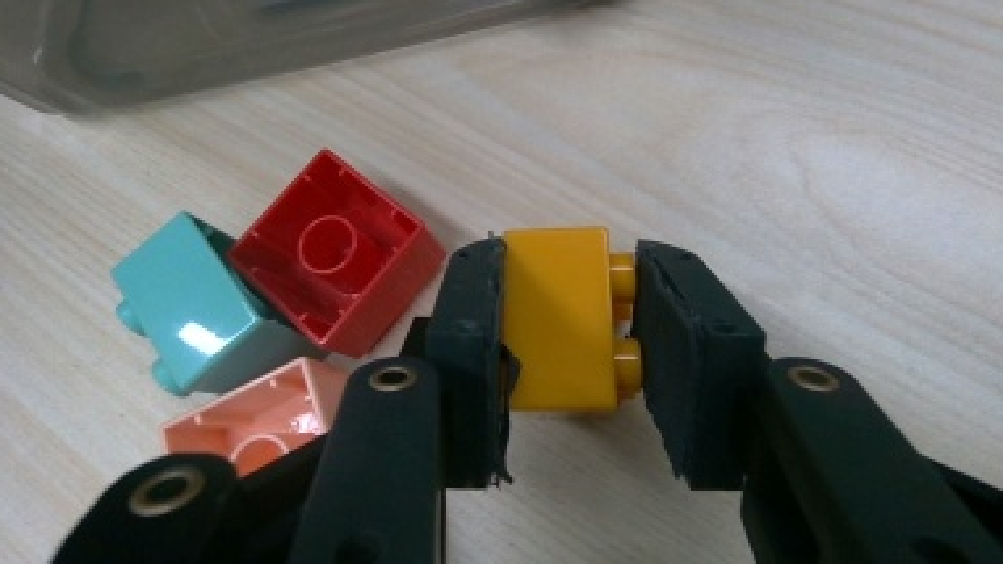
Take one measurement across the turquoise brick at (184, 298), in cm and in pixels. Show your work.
True size ≈ 3.4 cm
Edge pixels: (144, 245), (246, 379)
Size in pixels = √((246 - 144)² + (379 - 245)²) = 168 px
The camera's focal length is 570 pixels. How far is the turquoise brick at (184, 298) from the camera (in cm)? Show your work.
Depth = focal length × true size / size in pixels = 570 × 3.4 / 168 = 11.5 cm
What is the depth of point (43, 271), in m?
0.153
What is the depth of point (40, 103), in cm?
15.4
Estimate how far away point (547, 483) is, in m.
0.119
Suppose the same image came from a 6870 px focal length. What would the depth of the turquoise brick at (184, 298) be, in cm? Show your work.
Depth = focal length × true size / size in pixels = 6870 × 3.4 / 168 = 139.0 cm
